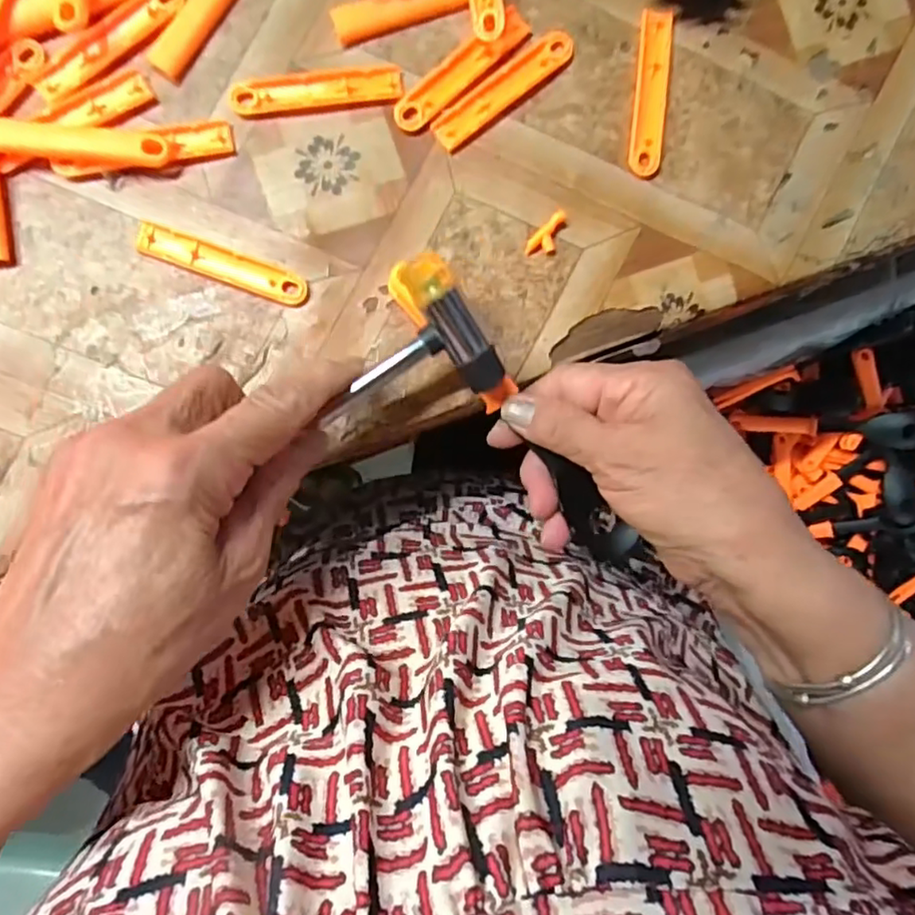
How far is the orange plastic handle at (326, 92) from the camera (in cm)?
27.7
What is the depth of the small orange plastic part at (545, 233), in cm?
28.6
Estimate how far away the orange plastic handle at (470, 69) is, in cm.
28.1
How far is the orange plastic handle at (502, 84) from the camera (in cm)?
28.3
